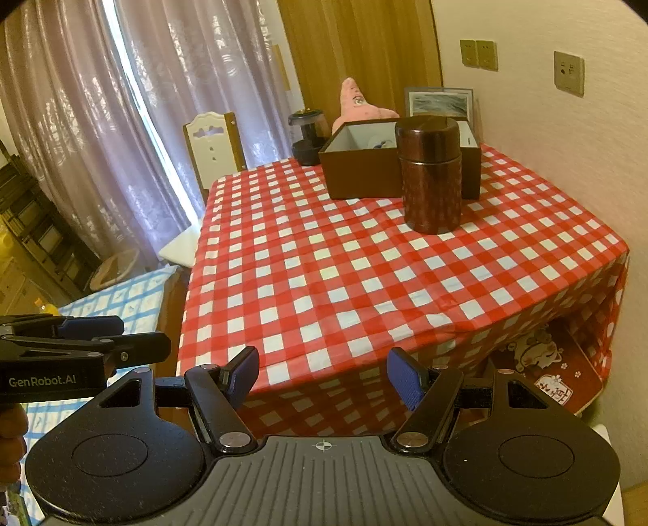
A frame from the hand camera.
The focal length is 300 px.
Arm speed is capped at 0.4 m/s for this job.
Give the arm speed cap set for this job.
0.4 m/s
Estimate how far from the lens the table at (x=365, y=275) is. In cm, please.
47.6 cm from the camera.
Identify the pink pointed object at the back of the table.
It is a pink star-shaped plush toy.
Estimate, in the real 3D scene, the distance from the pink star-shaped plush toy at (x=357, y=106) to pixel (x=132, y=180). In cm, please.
About 155.2 cm.
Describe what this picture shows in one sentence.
A black gripper faces a table with a red and white checkered tablecloth, holding a brown canister, an open box, a pink plush toy and a dark jar, with curtains behind.
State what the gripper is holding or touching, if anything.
Nothing; it's empty.
